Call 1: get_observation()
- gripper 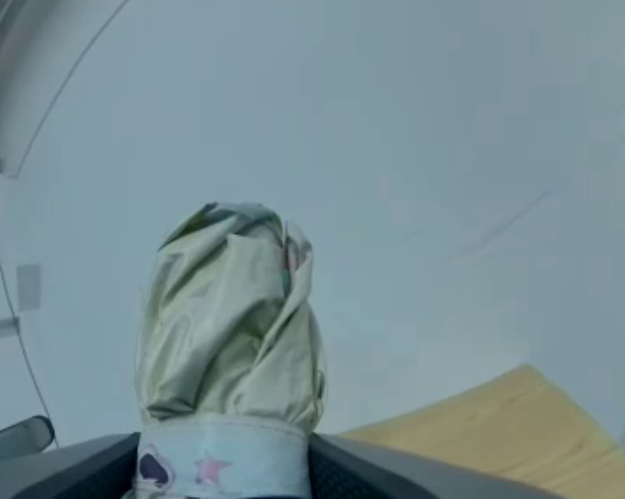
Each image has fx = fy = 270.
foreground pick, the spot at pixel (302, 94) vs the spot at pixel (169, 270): spot at pixel (169, 270)
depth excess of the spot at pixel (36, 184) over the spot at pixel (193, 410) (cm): 60.3
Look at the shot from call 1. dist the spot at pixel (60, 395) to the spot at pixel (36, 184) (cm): 91.3
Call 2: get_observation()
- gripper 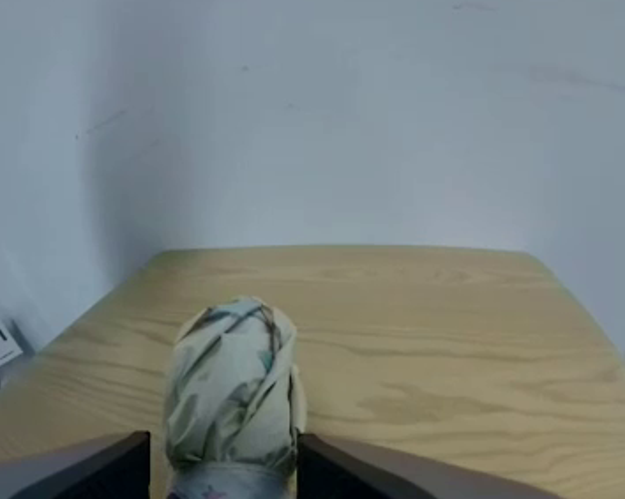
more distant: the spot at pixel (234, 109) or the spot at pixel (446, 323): spot at pixel (234, 109)
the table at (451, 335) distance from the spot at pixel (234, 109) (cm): 35.7
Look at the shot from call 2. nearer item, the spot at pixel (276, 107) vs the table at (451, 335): table at (451, 335)
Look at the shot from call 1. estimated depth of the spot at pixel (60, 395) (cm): 65.5
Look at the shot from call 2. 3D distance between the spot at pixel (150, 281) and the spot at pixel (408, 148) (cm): 38.5
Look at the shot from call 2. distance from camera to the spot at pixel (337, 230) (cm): 39.5
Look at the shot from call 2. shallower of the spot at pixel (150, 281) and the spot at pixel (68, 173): spot at pixel (150, 281)
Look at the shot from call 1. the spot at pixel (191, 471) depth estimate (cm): 5.2
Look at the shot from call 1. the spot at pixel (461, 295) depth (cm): 46.0
